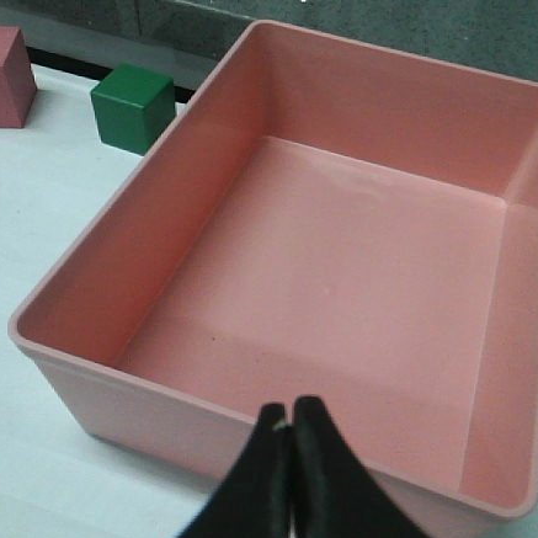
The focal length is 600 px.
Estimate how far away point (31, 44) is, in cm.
58.3
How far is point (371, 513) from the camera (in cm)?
7.5
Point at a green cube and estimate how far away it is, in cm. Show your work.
Position in the image: (134, 97)
Endpoints: (119, 146), (143, 69)
Size in pixels = sqrt((143 - 119)^2 + (146 - 69)^2) = 81 px
Actual size: about 6.6 cm
Distance = focal length * actual size / size in pixels = 600 * 6.6 / 81 = 48.9 cm
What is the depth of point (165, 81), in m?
0.499
